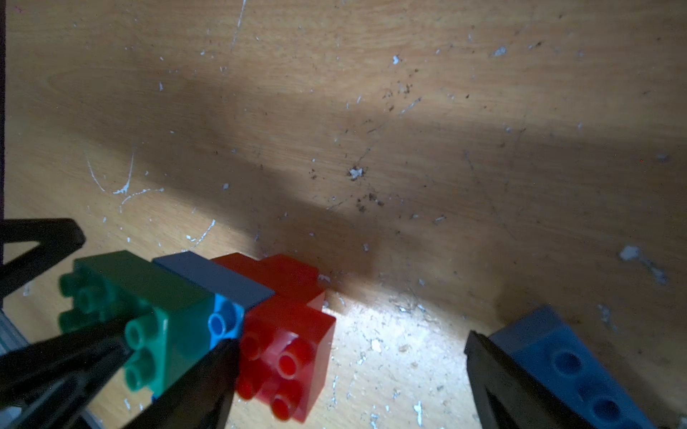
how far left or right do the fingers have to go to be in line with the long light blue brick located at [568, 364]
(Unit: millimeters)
Probably 77 millimeters to the right.
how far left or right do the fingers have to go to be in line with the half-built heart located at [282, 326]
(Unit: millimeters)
Probably 24 millimeters to the left.
